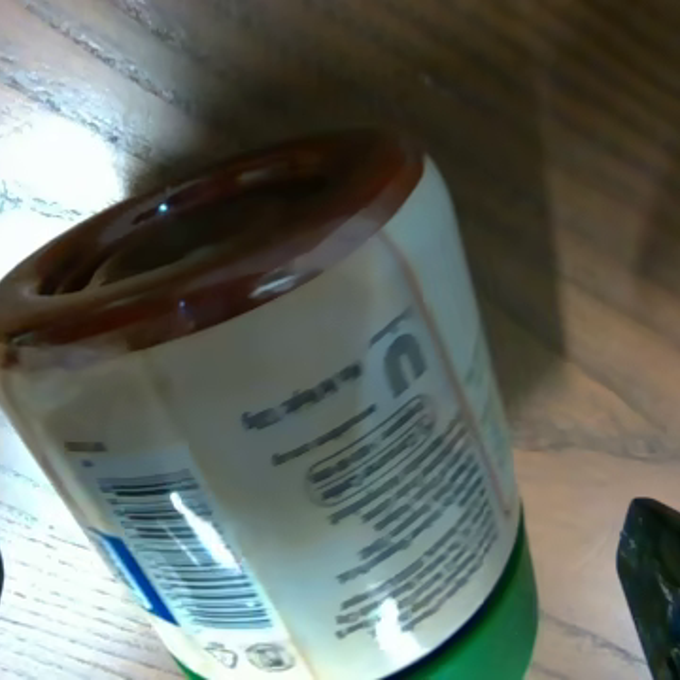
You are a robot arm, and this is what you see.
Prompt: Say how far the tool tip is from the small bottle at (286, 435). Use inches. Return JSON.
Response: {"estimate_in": 1.3}

